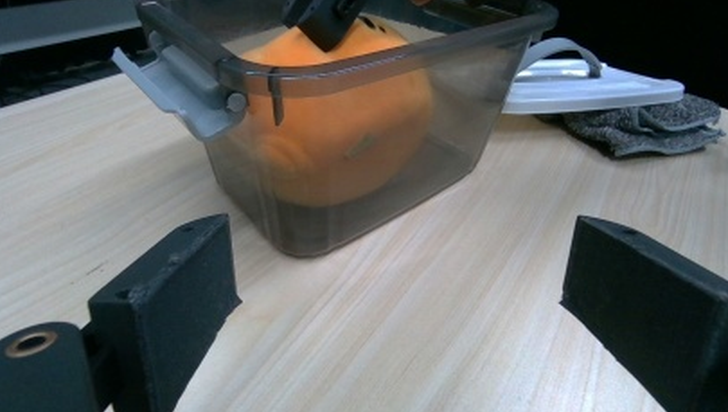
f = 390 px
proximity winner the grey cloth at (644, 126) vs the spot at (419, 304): the spot at (419, 304)
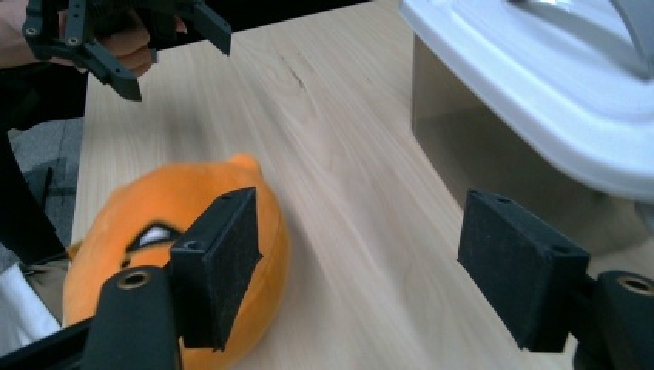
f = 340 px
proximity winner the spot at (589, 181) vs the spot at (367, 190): the spot at (589, 181)
